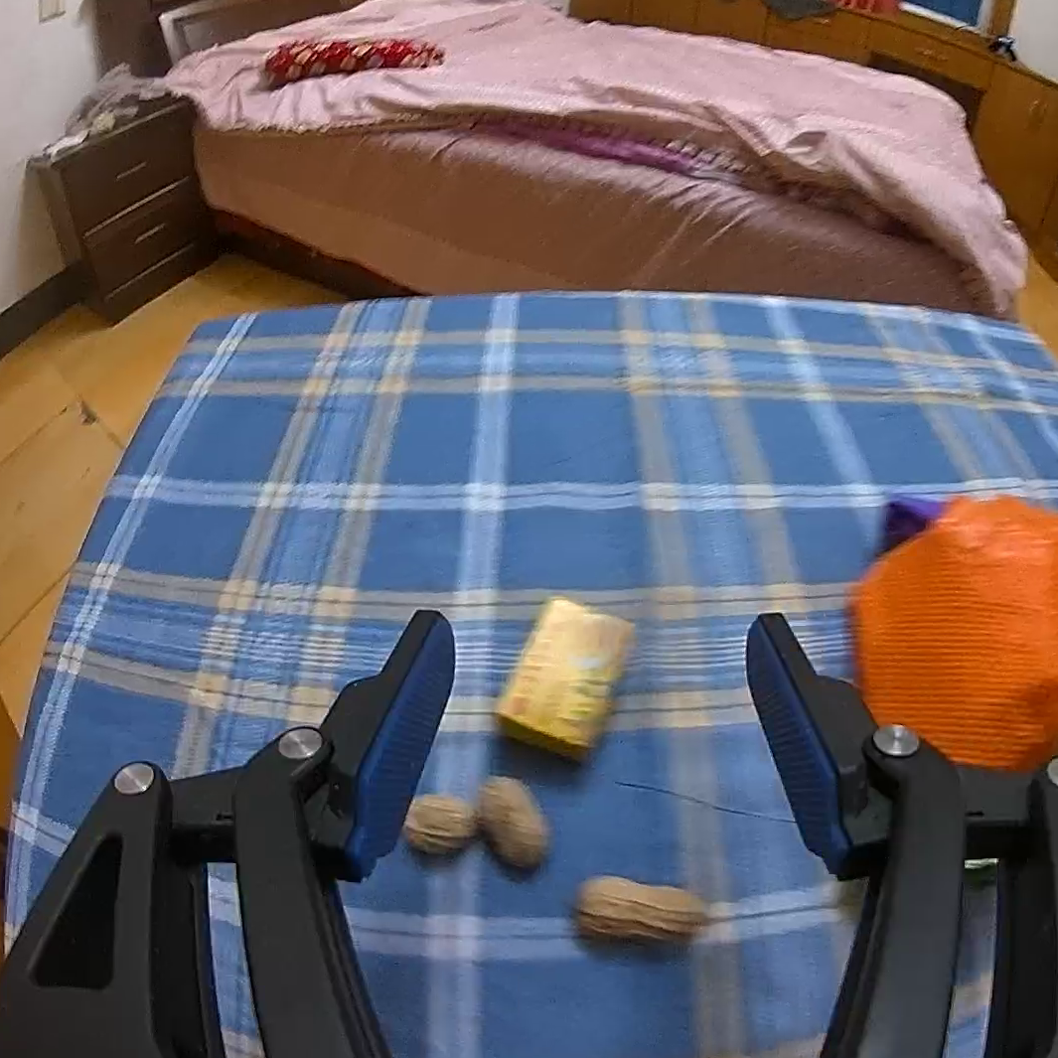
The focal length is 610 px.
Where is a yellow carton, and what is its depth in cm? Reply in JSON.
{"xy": [573, 659], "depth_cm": 16.3}
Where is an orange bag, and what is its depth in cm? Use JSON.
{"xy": [987, 623], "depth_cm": 14.1}
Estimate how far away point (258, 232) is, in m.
1.309
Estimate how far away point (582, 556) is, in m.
0.210
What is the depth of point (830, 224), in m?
0.732
